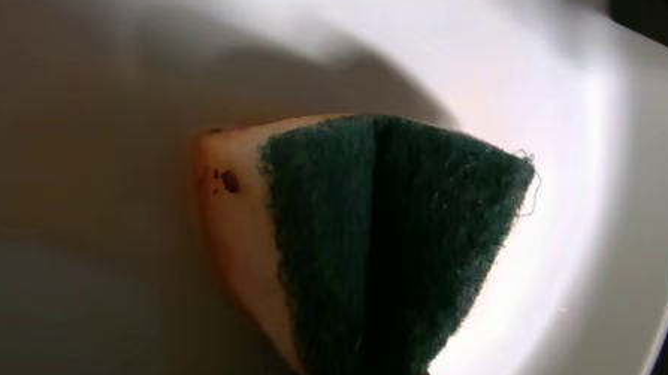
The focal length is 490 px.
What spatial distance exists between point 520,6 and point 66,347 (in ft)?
0.40

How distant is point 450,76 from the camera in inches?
4.39

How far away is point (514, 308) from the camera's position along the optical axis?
127 millimetres

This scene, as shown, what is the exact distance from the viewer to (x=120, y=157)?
0.273ft

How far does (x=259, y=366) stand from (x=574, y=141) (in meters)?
0.10

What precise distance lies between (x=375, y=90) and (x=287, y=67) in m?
0.02

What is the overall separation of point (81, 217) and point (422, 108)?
71 mm

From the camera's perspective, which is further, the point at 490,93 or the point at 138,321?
the point at 490,93

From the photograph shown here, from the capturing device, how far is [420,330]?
0.07 meters

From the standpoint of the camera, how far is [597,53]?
0.13 metres

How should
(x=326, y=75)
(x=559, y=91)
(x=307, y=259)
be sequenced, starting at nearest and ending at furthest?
(x=307, y=259) → (x=326, y=75) → (x=559, y=91)

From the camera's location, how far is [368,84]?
0.10 m

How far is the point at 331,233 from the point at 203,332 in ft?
0.13

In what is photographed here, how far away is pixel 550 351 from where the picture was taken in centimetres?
13.2

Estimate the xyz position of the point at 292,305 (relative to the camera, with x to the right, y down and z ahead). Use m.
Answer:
(-0.006, 0.017, 0.071)

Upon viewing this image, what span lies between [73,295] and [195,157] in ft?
0.10

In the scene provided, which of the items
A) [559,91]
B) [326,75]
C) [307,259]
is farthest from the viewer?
[559,91]

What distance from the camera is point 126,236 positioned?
0.09 m

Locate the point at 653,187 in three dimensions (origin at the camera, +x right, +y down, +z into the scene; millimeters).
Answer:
(93, 0, 135)

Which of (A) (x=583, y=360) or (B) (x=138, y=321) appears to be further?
(A) (x=583, y=360)

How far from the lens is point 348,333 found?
0.231 ft

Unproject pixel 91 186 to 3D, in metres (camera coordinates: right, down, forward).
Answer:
(-0.040, 0.000, 0.082)

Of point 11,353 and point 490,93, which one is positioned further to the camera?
point 490,93
